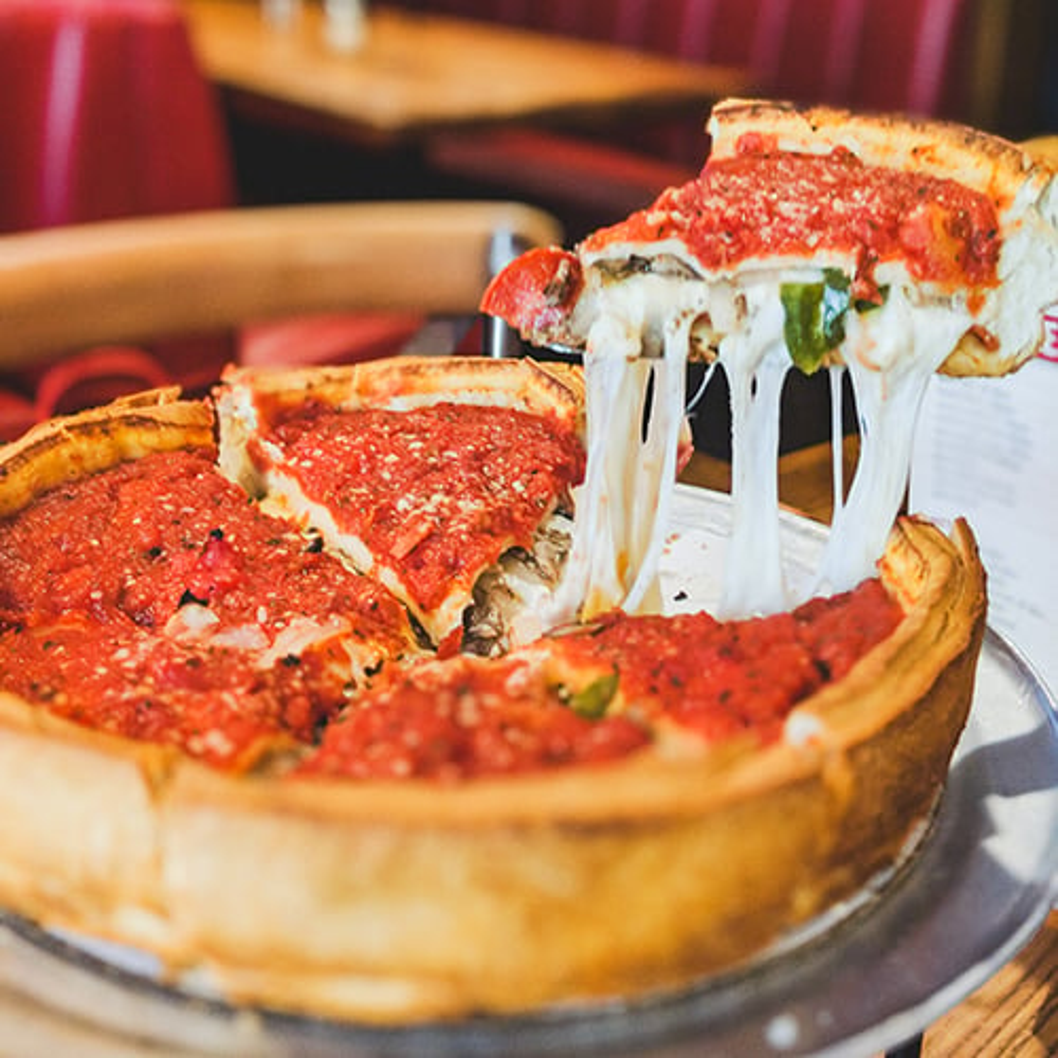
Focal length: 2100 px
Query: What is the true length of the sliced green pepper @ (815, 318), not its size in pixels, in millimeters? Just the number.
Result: 25
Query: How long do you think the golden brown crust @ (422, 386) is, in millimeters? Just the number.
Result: 112
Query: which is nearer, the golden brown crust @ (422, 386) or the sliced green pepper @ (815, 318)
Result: sliced green pepper
